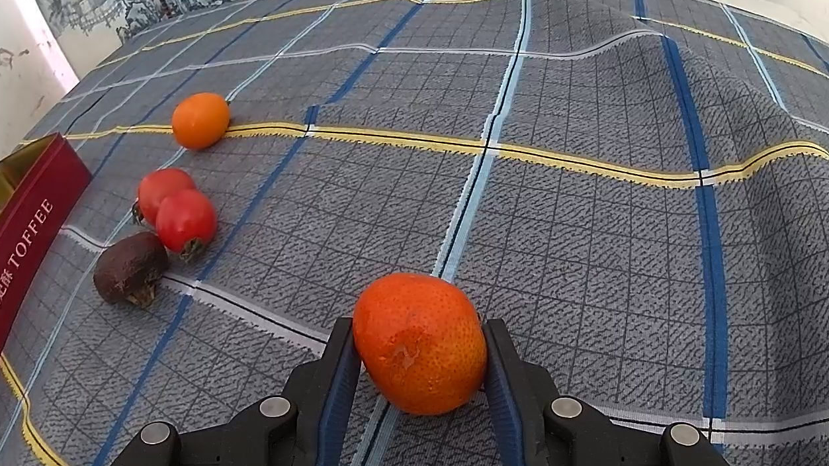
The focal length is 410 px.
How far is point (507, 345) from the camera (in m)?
0.10
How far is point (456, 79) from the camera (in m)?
0.24
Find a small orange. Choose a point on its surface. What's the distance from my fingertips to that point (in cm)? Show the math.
Where the fingertips would meet: pixel (421, 335), depth ≈ 12.9 cm
Small orange: pixel (417, 335), depth ≈ 9.5 cm
Ahead = object depth − fingertip depth = 9.5 − 12.9 = -3.4 cm
Right of the fingertips ≈ -0.1 cm
Down from the fingertips ≈ -1.0 cm
Total distance = √(ahead² + right² + down²) = √((-3.4)² + (-0.1)² + (-1.0)²) = 3.5 cm
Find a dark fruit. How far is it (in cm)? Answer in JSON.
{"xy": [131, 266], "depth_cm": 14.6}
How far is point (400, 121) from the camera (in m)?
0.22
